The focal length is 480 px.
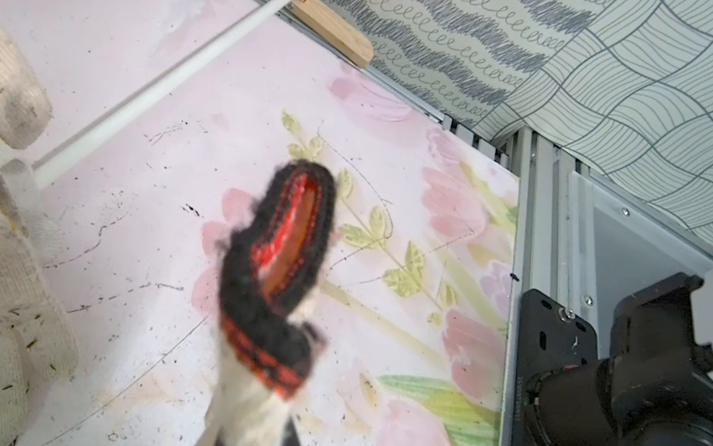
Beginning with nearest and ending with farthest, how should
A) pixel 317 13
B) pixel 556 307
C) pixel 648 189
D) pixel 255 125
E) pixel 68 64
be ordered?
pixel 68 64 → pixel 255 125 → pixel 556 307 → pixel 317 13 → pixel 648 189

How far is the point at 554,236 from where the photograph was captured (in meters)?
0.545

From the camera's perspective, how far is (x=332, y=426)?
33.8 centimetres

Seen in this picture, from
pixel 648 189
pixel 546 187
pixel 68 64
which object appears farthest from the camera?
pixel 648 189

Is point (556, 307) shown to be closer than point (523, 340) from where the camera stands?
No

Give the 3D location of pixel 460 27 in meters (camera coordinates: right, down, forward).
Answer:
(0.108, -0.202, 0.547)

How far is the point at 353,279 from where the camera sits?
0.397m

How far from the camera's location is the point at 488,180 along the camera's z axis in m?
0.539

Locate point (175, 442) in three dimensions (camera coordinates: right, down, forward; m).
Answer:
(-0.107, 0.118, 0.281)

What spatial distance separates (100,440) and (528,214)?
438mm

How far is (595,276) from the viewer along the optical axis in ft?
1.786

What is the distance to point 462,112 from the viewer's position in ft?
2.058

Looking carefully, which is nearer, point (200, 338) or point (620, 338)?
point (200, 338)

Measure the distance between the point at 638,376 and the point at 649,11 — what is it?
1.104ft

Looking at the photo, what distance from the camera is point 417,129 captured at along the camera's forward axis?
0.521m

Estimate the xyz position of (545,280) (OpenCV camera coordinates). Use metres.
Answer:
(0.167, 0.046, 0.507)

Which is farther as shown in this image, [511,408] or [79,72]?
[511,408]

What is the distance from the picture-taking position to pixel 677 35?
0.508 metres

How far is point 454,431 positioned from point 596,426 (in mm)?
87

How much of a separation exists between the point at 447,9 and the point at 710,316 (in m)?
0.359

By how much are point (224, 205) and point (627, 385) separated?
26.9 centimetres

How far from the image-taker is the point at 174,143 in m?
0.362

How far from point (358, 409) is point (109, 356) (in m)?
0.169
